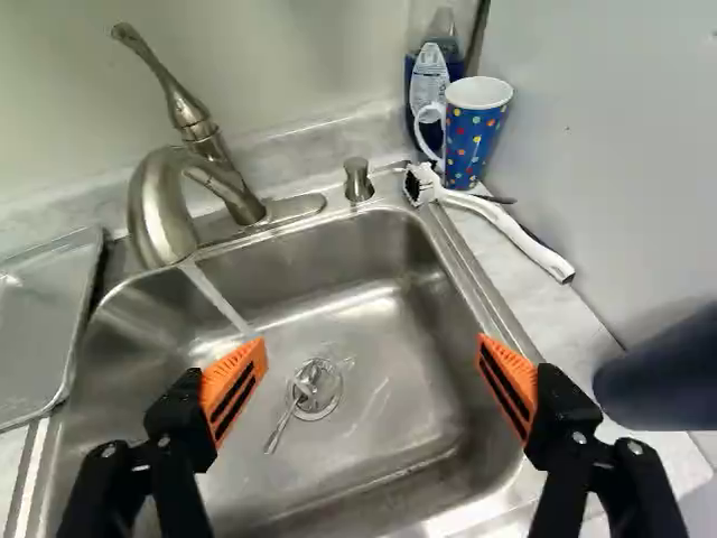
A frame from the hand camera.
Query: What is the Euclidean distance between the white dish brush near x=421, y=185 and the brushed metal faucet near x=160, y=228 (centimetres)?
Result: About 33.9cm.
